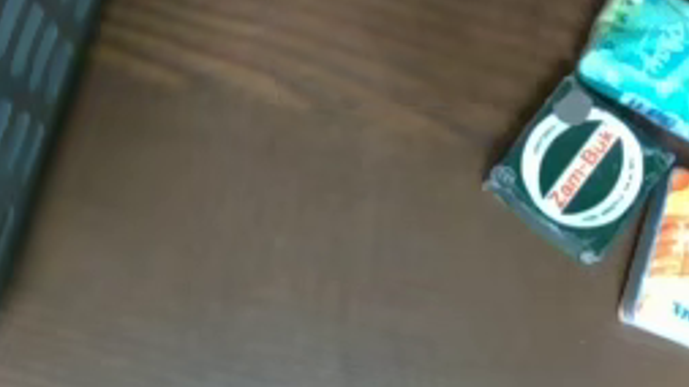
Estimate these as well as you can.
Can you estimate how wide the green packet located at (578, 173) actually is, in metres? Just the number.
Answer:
0.063
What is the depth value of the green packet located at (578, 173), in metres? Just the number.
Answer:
0.402
